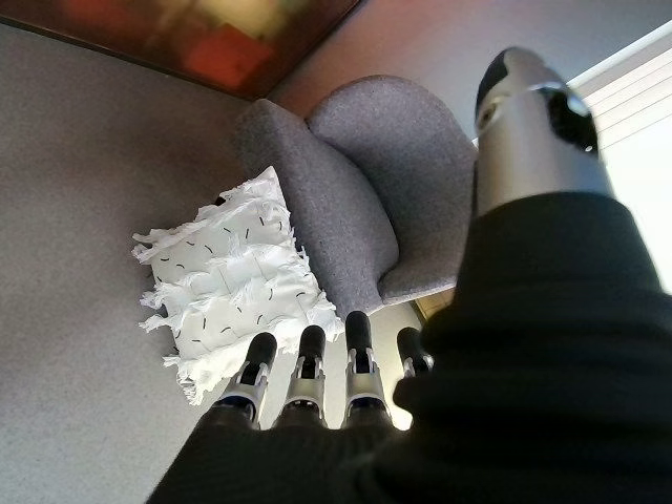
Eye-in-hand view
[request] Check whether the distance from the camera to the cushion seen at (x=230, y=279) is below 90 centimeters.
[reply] Yes
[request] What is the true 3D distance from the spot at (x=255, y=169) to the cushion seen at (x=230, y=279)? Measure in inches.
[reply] About 11.6 inches apart.
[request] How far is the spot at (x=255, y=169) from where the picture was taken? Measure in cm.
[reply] I'd estimate 74.7 centimeters.
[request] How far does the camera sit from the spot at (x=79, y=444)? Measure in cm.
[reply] 47.4 centimeters or so.
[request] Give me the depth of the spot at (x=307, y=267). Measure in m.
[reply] Estimated at 0.617 meters.
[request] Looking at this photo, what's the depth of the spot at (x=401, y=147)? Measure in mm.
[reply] That's 1052 millimeters.
